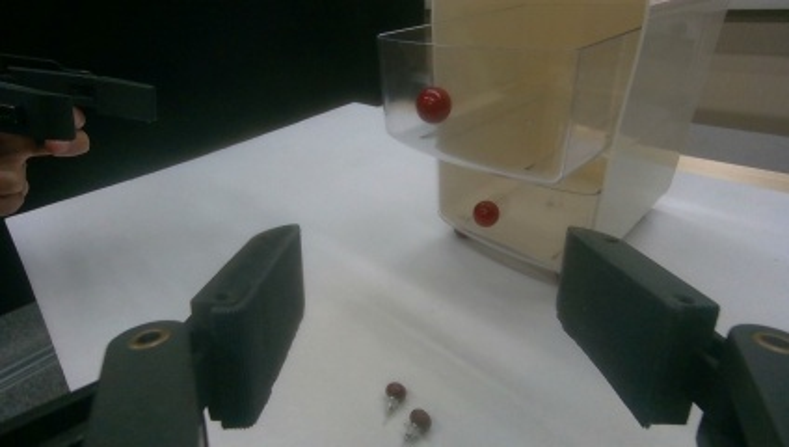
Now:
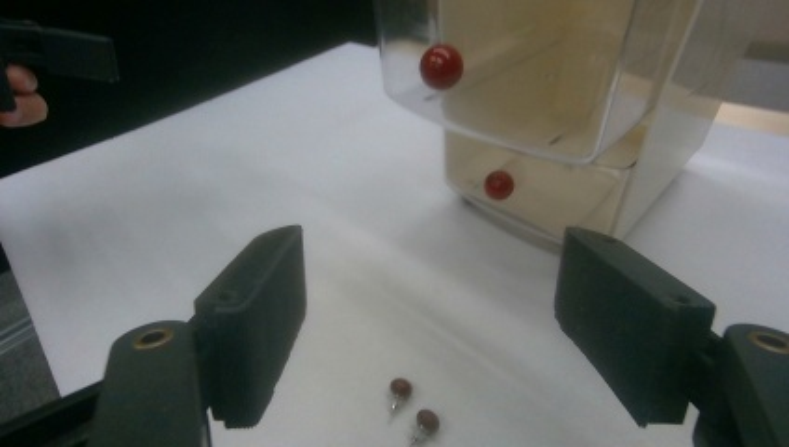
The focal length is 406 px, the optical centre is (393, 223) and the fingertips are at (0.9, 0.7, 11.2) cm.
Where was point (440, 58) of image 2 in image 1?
[432, 97]
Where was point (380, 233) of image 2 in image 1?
[379, 262]
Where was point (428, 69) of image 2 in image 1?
[423, 106]
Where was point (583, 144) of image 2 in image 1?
[552, 170]
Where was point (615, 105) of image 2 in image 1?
[572, 141]
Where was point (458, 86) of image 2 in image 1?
[448, 122]
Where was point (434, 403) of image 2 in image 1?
[427, 404]
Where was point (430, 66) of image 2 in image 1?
[424, 103]
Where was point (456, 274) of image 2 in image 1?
[450, 297]
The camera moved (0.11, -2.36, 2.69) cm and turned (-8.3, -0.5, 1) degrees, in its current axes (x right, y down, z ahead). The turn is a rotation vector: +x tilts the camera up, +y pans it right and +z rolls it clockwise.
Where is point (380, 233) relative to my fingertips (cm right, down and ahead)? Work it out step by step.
Match in image 1: (379, 262)
Lens distortion: small
Without the rotation = (379, 262) rotated by (8.3, 0.5, -1) degrees = (383, 203)
Disparity in y = 203 − 233 = -30 px
Pixels from centre = 203 − 223 = -20 px
Depth = (focal length × move down − pixels from centre × move ahead) ÷ disparity = (406 × (-2.36) − (-20) × 2.69) ÷ (-30) = (-958.16 − (-53.8)) ÷ (-30) = -904.36 ÷ (-30) = 30.1 cm
Right of the camera = (x − centre x) × depth ÷ focal length = (380 − 393) × 30.1 ÷ 406 = -1.0 cm
Down from the camera = (y − centre y) × depth ÷ focal length = (233 − 223) × 30.1 ÷ 406 = 0.7 cm
From the fingertips = (right, down, depth) − fingertips = (-1.0, 0.7, 30.1) − (0.9, 0.7, 11.2) = (-1.9, 0.0, 18.9) cm
Between the fingers? no
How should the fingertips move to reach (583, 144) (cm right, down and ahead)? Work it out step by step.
Match in image 1: (552, 170)
Lens distortion: small
Without the rotation = (552, 170) rotated by (8.3, 0.5, -1) degrees = (560, 105)
Disparity in y = 105 − 144 = -39 px
Pixels from centre = 105 − 223 = -118 px
Depth = (focal length × move down − pixels from centre × move ahead) ÷ disparity = (406 × (-2.36) − (-118) × 2.69) ÷ (-39) = (-958.16 − (-317.42)) ÷ (-39) = -640.74 ÷ (-39) = 16.4 cm
Right of the camera = (x − centre x) × depth ÷ focal length = (583 − 393) × 16.4 ÷ 406 = 7.7 cm
Down from the camera = (y − centre y) × depth ÷ focal length = (144 − 223) × 16.4 ÷ 406 = -3.2 cm
From the fingertips = (right, down, depth) − fingertips = (7.7, -3.2, 16.4) − (0.9, 0.7, 11.2) = (6.8, -3.9, 5.2) cm
Between the fingers? no
